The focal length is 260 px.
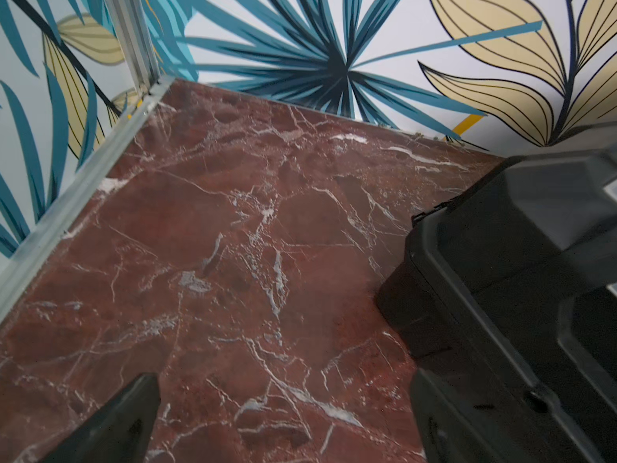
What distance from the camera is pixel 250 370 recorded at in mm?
221

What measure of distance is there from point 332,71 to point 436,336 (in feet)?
1.169

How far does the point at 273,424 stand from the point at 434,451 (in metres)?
0.159

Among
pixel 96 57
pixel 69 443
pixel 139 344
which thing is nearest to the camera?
pixel 69 443

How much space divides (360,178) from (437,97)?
18.0cm

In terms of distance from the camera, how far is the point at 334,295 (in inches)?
10.67

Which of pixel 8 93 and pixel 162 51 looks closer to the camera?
pixel 8 93

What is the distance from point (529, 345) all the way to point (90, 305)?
1.038 feet

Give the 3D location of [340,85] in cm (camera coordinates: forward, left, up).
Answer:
(41.2, -4.7, 20.9)

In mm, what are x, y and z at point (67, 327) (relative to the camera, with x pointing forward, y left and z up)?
(207, 207, -78)

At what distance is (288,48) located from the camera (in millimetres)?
379

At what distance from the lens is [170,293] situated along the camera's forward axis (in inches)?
9.37

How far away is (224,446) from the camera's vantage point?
0.193 metres

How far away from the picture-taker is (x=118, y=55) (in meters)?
0.369

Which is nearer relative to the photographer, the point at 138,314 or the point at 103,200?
the point at 138,314

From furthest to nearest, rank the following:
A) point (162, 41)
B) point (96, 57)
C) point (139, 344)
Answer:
point (162, 41)
point (96, 57)
point (139, 344)

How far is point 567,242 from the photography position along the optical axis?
123mm

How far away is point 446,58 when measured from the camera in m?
0.374

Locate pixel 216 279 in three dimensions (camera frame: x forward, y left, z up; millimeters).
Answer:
(254, 92, -45)

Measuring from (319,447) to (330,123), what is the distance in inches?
14.62

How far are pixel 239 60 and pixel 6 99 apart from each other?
280 millimetres

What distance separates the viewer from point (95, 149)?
35.8cm

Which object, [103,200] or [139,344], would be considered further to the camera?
[103,200]
